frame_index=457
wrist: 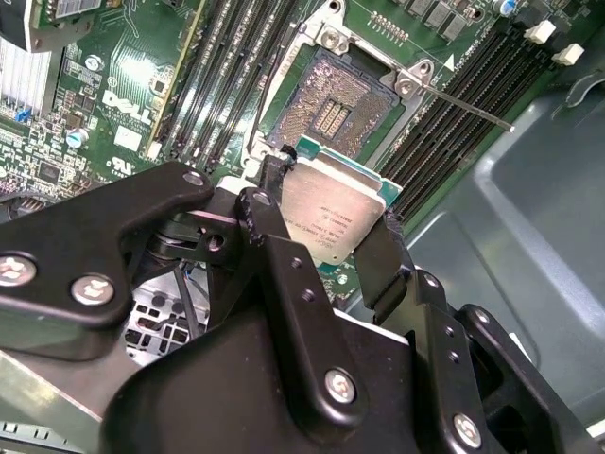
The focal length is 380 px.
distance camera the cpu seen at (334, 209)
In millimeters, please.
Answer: 147 mm
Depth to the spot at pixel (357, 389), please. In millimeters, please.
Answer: 63 mm
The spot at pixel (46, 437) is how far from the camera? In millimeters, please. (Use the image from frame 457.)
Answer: 253 mm
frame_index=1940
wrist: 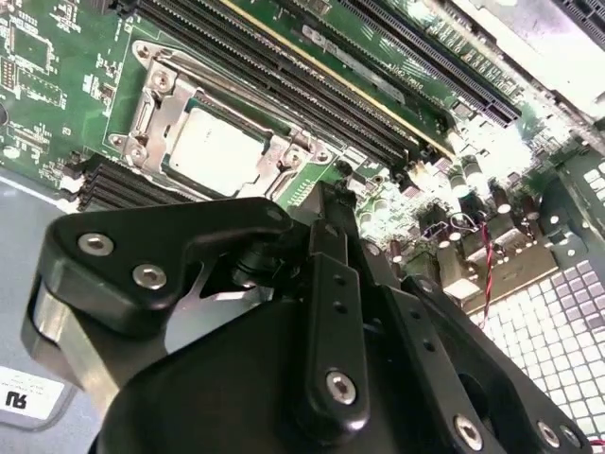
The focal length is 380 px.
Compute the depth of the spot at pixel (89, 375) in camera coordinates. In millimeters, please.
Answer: 67 mm
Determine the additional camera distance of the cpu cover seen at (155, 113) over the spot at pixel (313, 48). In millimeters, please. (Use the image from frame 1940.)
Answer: 48 mm
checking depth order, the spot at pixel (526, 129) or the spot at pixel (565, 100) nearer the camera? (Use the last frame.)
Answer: The spot at pixel (565, 100)
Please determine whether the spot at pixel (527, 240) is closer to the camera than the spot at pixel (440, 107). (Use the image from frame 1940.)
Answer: No
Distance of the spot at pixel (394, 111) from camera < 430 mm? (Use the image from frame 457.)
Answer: Yes
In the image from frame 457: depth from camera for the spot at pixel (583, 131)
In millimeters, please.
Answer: 174 mm
